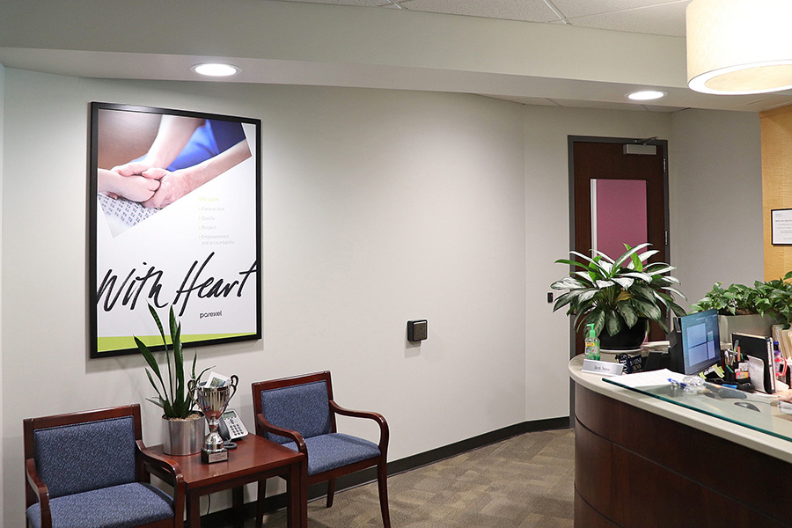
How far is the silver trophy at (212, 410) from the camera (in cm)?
248.6
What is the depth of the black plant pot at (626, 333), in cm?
263.9
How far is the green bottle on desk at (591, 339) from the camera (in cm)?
248.2
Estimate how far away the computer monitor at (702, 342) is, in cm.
224.2
